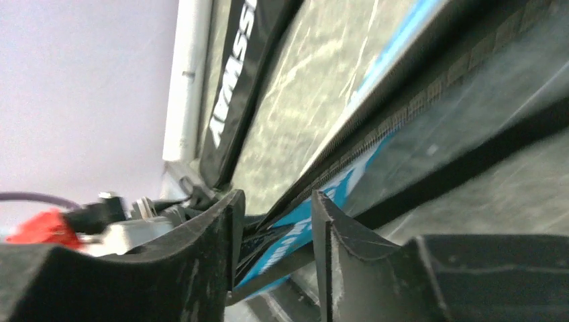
- how about the surface at (x=395, y=168), is it farther than 10 centimetres from the camera
- yes
- How far into the scene is the surface at (x=457, y=217), counting from the camera? I need it in centimetres.
- 25.9 centimetres
- Tell me how far into the scene the surface at (x=154, y=120) sits, measured from the camera. I need it in centimetres.
- 73.1 centimetres
- Estimate the distance between the camera and the surface at (x=313, y=290). I need it in centimetres.
- 38.7 centimetres
